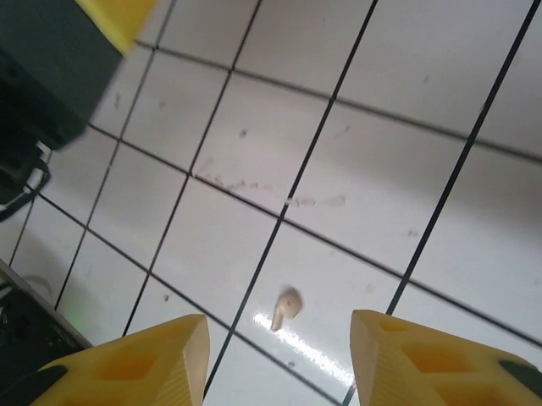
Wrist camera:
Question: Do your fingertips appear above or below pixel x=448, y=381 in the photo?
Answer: above

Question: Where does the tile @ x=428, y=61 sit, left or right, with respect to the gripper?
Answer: right

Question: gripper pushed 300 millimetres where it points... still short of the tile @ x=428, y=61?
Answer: no

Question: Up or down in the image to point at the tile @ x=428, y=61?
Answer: up

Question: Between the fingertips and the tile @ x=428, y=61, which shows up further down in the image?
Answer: the fingertips

